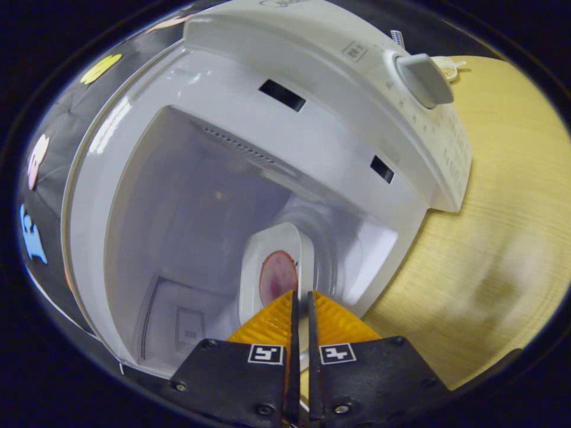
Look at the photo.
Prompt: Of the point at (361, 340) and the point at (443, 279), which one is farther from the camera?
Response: The point at (443, 279)

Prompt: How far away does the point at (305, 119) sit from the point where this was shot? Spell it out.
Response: Three inches

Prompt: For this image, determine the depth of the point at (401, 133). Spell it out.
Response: Three inches

